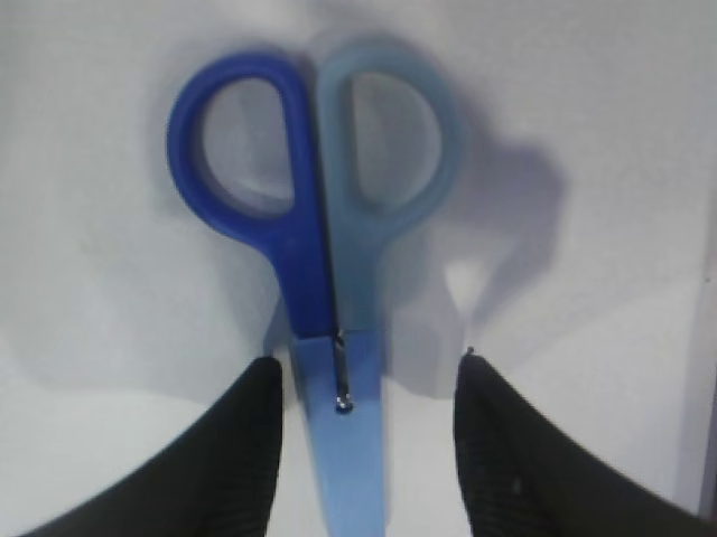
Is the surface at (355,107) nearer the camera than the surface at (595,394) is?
Yep.
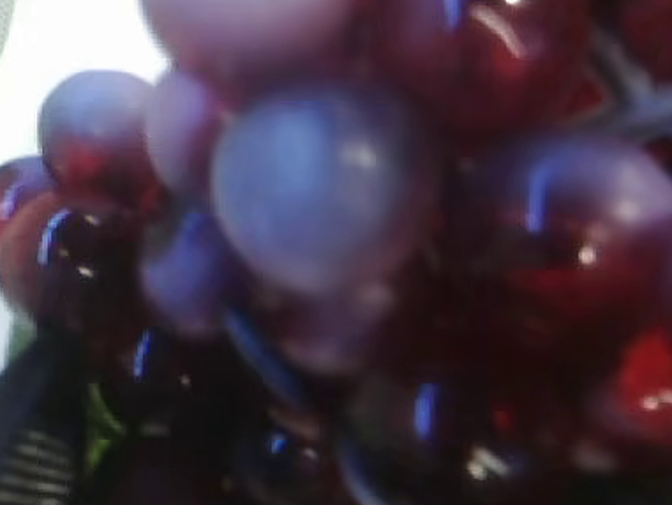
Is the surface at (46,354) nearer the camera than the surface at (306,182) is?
Nope.
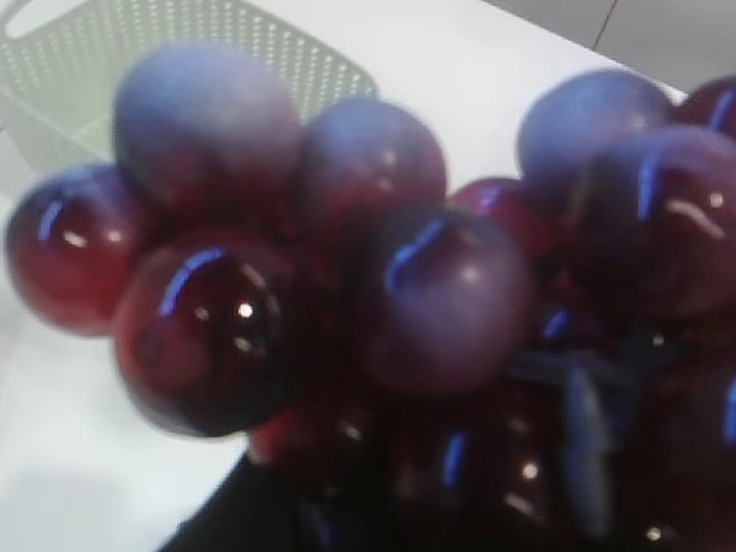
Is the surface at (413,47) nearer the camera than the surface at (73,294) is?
Nope.
